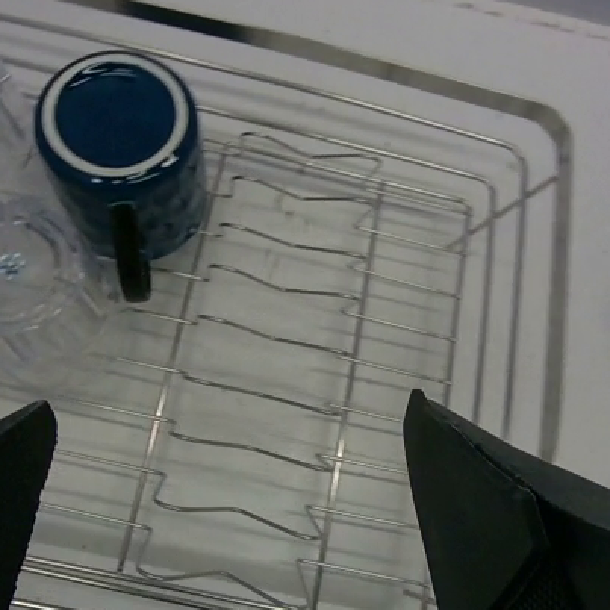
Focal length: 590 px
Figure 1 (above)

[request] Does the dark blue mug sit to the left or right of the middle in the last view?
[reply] left
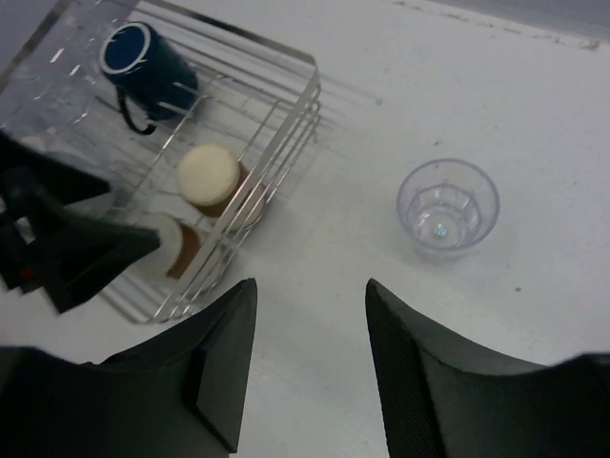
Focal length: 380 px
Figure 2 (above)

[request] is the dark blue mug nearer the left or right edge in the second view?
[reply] left
